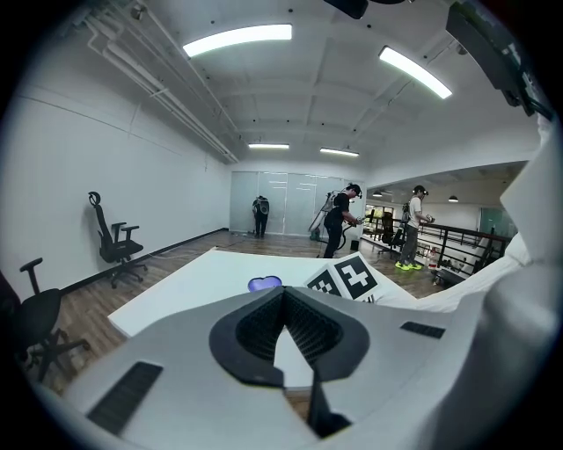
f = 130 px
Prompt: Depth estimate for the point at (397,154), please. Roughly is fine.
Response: About 282 cm.

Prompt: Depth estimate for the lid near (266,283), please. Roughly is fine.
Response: About 36 cm.

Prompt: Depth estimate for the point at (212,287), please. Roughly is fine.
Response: About 38 cm.

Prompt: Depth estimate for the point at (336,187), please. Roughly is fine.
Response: About 456 cm.

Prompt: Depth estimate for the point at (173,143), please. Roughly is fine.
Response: About 205 cm.

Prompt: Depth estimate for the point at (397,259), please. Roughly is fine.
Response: About 251 cm.

